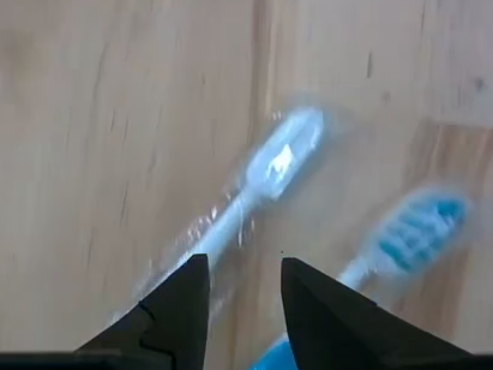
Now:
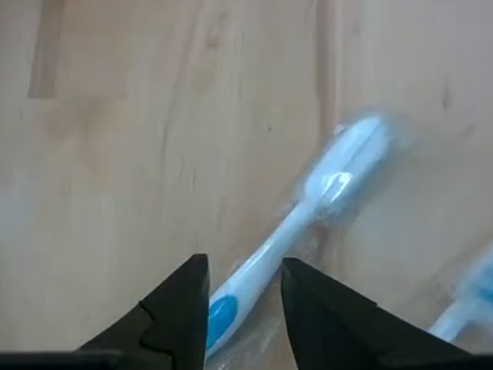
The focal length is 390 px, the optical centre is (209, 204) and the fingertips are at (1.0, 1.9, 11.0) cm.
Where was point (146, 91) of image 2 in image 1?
[79, 31]
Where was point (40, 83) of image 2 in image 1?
out of view
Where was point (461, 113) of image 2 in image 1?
[381, 84]
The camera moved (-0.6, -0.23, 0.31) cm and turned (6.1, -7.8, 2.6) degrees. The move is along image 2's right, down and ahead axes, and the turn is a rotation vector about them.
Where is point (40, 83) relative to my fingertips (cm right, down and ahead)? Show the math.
In image 1: out of view, so can't triangulate
Depth by eye: about 15.9 cm
Right of the camera = (x - centre x) * depth / focal length = (40 - 209) * 15.9 / 390 = -6.9 cm
Down from the camera = (y - centre y) * depth / focal length = (83 - 204) * 15.9 / 390 = -4.9 cm
Offset = (right, down, depth) - fingertips = (-6.9, -4.9, 15.9) - (1.0, 1.9, 11.0) = (-7.9, -6.8, 4.9) cm
Between the fingers? no
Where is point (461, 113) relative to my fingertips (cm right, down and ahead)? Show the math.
In image 1: (381, 84)
Lens distortion: small
Corrected for the turn = (381, 84) rotated by (-6.1, 7.8, -2.6) degrees = (438, 112)
Disparity in x = 438 - 461 = -23 px
Pixels from centre = 438 - 209 = 229 px
Depth = (focal length * move right - pixels from centre * move ahead) / disparity = (390 * (-0.6) - 229 * 0.31) / (-23) = (-234 - 70.99) / (-23) = -304.99 / (-23) = 13.3 cm
Right of the camera = (x - centre x) * depth / focal length = (461 - 209) * 13.3 / 390 = 8.6 cm
Down from the camera = (y - centre y) * depth / focal length = (113 - 204) * 13.3 / 390 = -3.1 cm
Offset = (right, down, depth) - fingertips = (8.6, -3.1, 13.3) - (1.0, 1.9, 11.0) = (7.6, -5.0, 2.3) cm
Between the fingers? no
